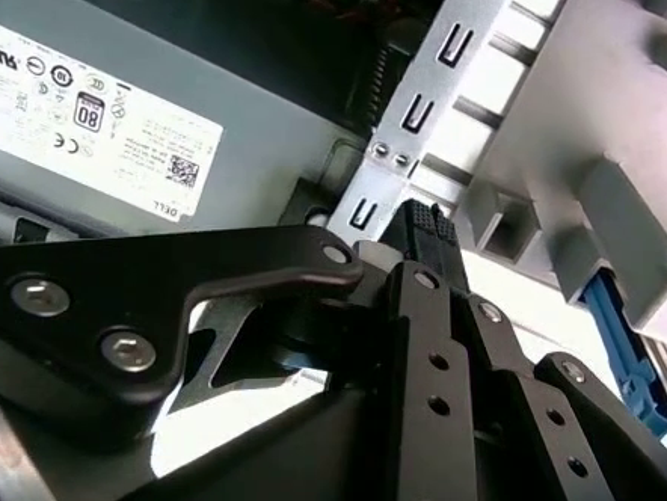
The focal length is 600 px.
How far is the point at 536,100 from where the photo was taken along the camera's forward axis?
0.336 metres

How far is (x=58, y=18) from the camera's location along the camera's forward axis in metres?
0.193

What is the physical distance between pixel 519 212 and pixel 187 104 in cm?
22.5

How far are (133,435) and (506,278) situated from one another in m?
0.360

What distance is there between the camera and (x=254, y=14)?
26.2 cm

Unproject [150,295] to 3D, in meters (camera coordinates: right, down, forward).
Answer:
(-0.025, 0.006, 0.085)

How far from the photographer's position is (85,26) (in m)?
0.193

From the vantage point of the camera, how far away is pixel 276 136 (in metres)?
0.203

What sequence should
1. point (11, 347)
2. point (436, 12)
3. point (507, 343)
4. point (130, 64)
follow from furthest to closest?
point (130, 64)
point (436, 12)
point (507, 343)
point (11, 347)

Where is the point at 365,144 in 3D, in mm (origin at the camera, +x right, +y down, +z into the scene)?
(11, -35, 201)

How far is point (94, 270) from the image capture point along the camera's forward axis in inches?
3.33

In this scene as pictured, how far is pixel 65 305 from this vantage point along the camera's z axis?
0.077 metres

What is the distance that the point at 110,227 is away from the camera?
0.229 meters

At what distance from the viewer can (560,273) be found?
37.4 centimetres

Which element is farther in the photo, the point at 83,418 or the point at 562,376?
the point at 562,376

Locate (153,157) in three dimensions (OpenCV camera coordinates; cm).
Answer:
(-6.1, -3.2, 21.2)

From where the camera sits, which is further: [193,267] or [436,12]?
[436,12]

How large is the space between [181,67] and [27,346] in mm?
144

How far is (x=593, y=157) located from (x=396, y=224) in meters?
0.238

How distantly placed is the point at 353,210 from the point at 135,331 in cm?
12.6

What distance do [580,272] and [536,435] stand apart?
0.962 feet

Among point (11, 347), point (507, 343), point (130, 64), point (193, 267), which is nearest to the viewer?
point (11, 347)
